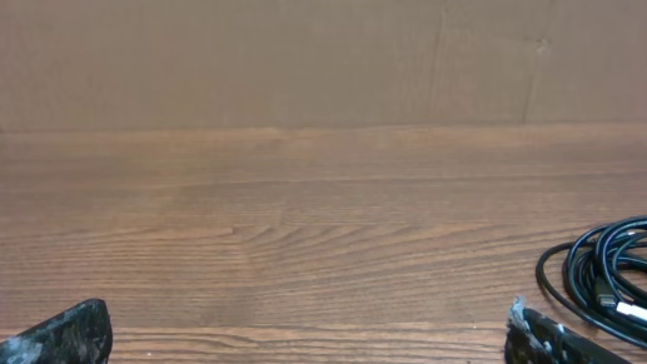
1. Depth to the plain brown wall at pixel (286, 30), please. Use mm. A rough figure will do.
554 millimeters
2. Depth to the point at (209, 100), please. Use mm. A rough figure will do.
602 millimeters
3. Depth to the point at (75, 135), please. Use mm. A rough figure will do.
604 millimeters
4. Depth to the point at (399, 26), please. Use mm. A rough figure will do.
554 millimeters
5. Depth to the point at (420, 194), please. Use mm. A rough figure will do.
451 millimeters
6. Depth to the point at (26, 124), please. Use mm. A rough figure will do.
618 millimeters
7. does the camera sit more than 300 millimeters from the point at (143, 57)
Yes
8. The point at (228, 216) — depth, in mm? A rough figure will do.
422 millimeters
